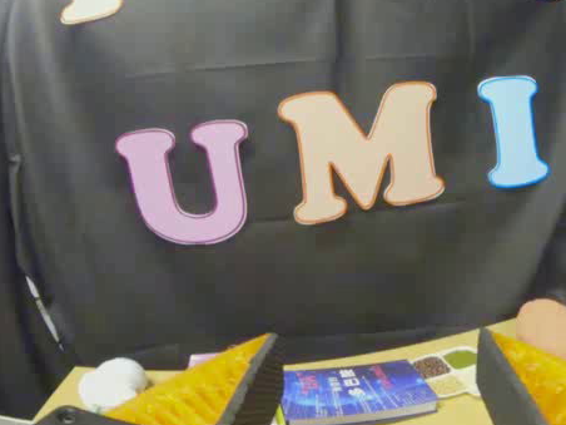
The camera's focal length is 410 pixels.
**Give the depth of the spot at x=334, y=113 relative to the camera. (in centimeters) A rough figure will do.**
Its depth is about 92 cm.

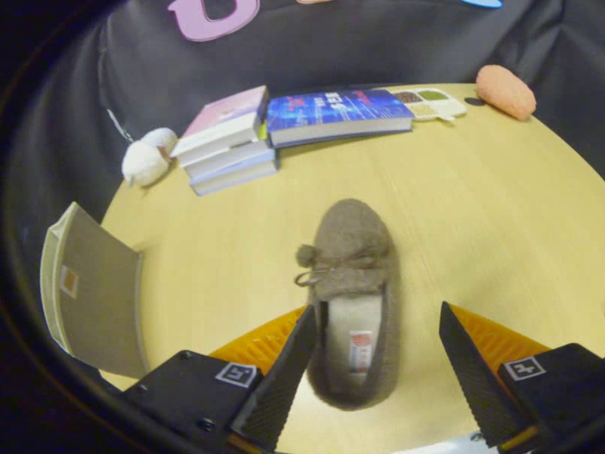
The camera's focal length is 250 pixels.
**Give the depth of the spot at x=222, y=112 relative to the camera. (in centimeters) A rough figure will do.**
Its depth is about 48 cm.

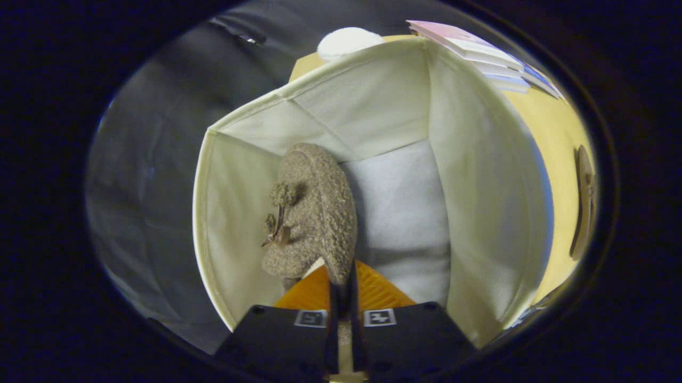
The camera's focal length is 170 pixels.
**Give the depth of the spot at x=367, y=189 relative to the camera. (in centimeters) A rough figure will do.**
Its depth is about 21 cm.

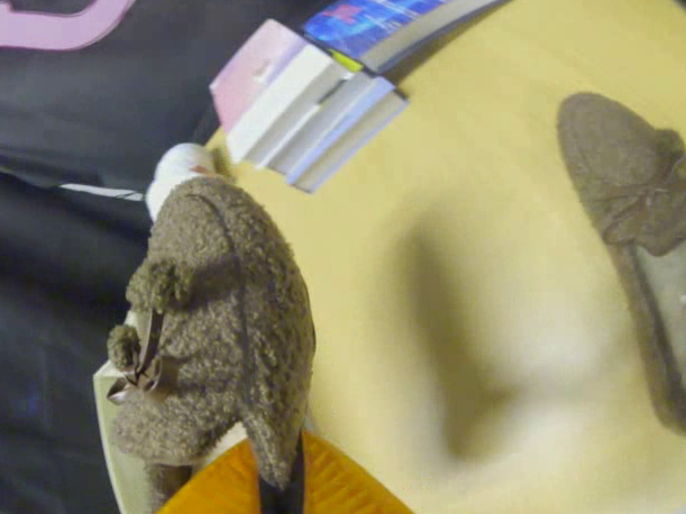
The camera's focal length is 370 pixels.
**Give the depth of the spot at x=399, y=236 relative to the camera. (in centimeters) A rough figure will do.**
Its depth is about 31 cm.

